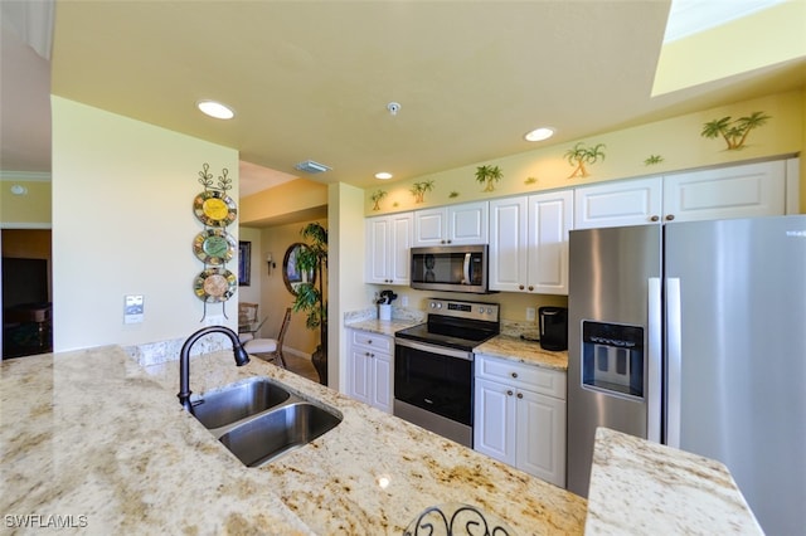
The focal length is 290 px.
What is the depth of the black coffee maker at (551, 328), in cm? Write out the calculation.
Opposite edges: (552, 306), (552, 351)
Real size ≈ 32.9 cm
Size in the image = 351 − 306 = 45 px
Distance = focal length × real size / size in the image = 290 × 32.9 / 45 = 212.0 cm
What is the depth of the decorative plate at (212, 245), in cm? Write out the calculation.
Opposite edges: (192, 247), (237, 247)
Real size ≈ 31.8 cm
Size in the image = 237 − 192 = 45 px
Distance = focal length × real size / size in the image = 290 × 31.8 / 45 = 204.9 cm
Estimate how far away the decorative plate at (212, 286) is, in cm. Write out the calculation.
Opposite edges: (193, 284), (237, 284)
Real size ≈ 31.6 cm
Size in the image = 237 − 193 = 44 px
Distance = focal length × real size / size in the image = 290 × 31.6 / 44 = 208.3 cm
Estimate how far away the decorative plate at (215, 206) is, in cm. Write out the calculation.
Opposite edges: (192, 208), (237, 208)
Real size ≈ 32.0 cm
Size in the image = 237 − 192 = 45 px
Distance = focal length × real size / size in the image = 290 × 32.0 / 45 = 206.2 cm
